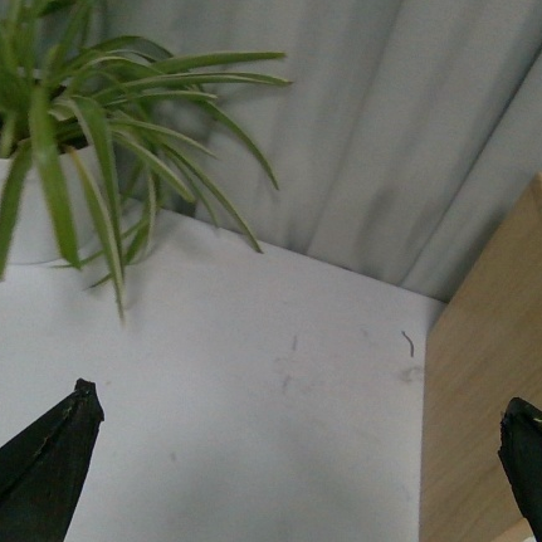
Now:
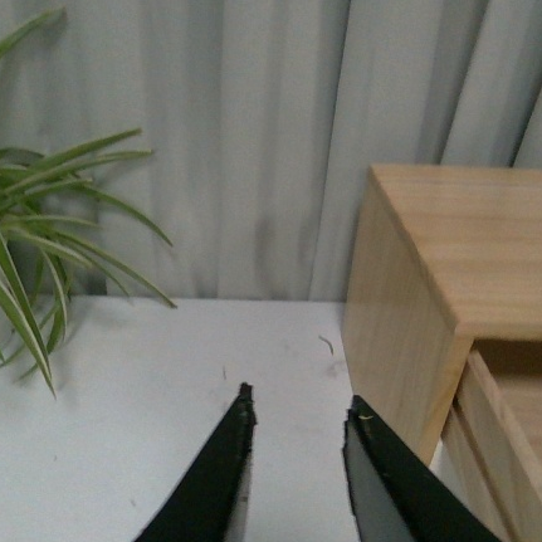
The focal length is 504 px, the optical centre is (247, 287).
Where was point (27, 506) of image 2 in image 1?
hidden
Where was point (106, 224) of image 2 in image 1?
[215, 146]
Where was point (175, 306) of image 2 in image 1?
[261, 251]
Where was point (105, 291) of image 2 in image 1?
[193, 213]
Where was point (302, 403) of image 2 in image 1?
[367, 401]
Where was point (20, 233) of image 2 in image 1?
[128, 138]
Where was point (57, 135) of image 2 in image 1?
[192, 35]
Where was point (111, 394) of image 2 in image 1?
[176, 330]
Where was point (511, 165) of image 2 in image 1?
out of view
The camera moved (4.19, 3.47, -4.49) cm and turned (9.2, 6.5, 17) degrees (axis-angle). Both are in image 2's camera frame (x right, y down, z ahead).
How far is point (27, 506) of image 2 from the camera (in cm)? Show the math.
In image 1: hidden, so can't triangulate
Estimated depth ≈ 39.4 cm
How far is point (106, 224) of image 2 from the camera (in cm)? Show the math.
In image 1: (215, 146)
Lens distortion: small
Without the rotation = (215, 146) rotated by (-9.2, -6.5, -17) degrees = (132, 251)
Disparity in y = 251 − 224 = 27 px
Pixels from centre = 251 − 287 = -36 px
Depth = (focal length × move down − pixels from centre × move ahead) / disparity = (504 × 3.47 − (-36) × (-4.49)) / 27 = (1748.88 − 161.64) / 27 = 1587.24 / 27 = 58.8 cm
